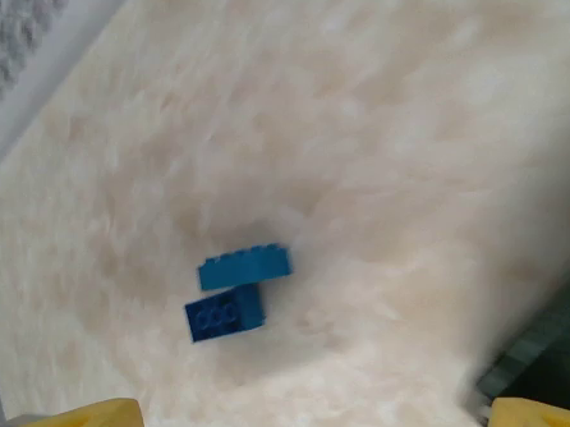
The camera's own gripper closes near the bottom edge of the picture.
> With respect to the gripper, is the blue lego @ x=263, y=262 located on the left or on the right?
left
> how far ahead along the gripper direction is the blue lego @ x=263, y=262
about 22.6 centimetres
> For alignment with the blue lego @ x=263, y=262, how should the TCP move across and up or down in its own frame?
left: 3.3 centimetres, then down: 9.2 centimetres
